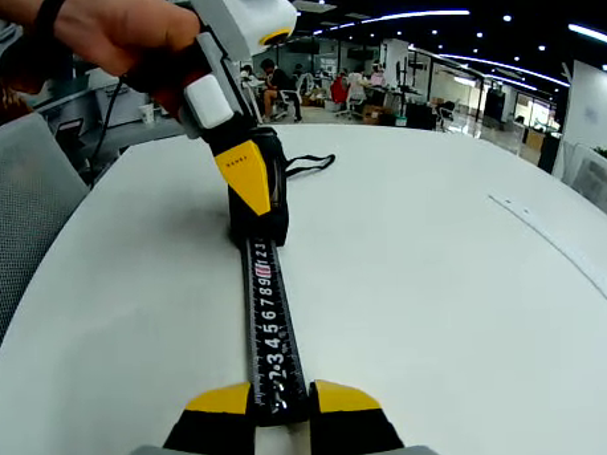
How wide is the tape measure, so I know how far to open the claw?

2.3 cm

Estimate the distance between the camera and the tape measure.

11.3 cm

